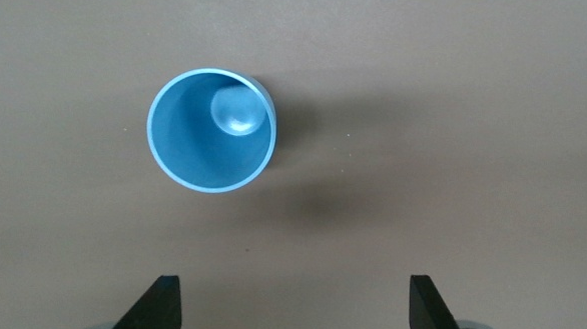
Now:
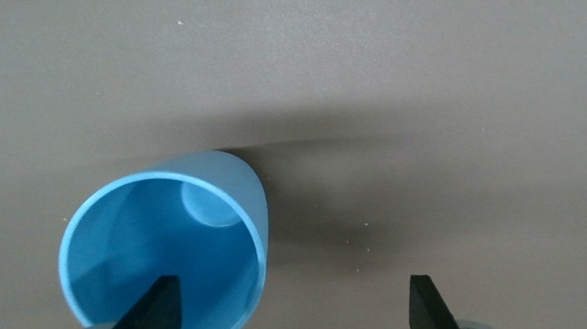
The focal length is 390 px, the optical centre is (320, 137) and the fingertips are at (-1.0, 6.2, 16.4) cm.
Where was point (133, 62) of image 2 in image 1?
[174, 10]
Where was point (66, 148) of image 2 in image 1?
[126, 75]
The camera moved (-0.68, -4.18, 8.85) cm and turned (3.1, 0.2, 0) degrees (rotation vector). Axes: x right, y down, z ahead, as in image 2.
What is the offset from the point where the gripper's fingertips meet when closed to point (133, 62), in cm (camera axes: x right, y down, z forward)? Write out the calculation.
Same point in image 1: (174, 10)
Lens distortion: small
With the camera's turn undone = (174, 10) rotated by (-3.1, -0.2, 0) degrees = (175, 33)
Disparity in x = 175 - 133 = 42 px
Pixels from centre = 175 - 320 = -145 px
Depth = (focal length * move right - pixels from centre * move ahead) / disparity = (390 * (-0.68) - (-145) * 8.85) / 42 = (-265.2 - (-1283.25)) / 42 = 1018.05 / 42 = 24.2 cm
Right of the camera ~ -11.8 cm
Down from the camera ~ -4.7 cm
Offset = (right, down, depth) - fingertips = (-11.8, -4.7, 24.2) - (-1.0, 6.2, 16.4) = (-10.8, -10.9, 7.8) cm
Between the fingers? no
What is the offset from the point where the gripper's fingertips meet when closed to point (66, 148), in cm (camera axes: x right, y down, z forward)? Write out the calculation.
Same point in image 1: (126, 75)
Lens distortion: small
With the camera's turn undone = (126, 75) rotated by (-3.1, -0.2, 0) degrees = (126, 96)
Disparity in x = 126 - 66 = 60 px
Pixels from centre = 126 - 320 = -194 px
Depth = (focal length * move right - pixels from centre * move ahead) / disparity = (390 * (-0.68) - (-194) * 8.85) / 60 = (-265.2 - (-1716.9)) / 60 = 1451.7 / 60 = 24.2 cm
Right of the camera ~ -15.9 cm
Down from the camera ~ 0.7 cm
Offset = (right, down, depth) - fingertips = (-15.9, 0.7, 24.2) - (-1.0, 6.2, 16.4) = (-14.9, -5.5, 7.8) cm
Between the fingers? no
